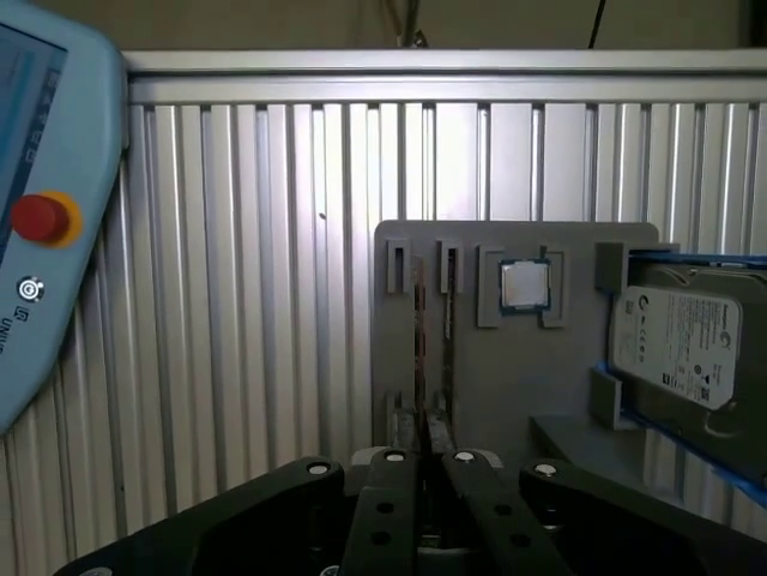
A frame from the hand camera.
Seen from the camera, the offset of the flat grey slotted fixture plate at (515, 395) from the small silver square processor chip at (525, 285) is 1 millimetre to the left, 81 millimetres down and 19 millimetres forward.
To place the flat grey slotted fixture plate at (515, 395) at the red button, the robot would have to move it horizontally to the left in the image.
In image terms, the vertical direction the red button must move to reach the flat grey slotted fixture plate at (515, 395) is down.
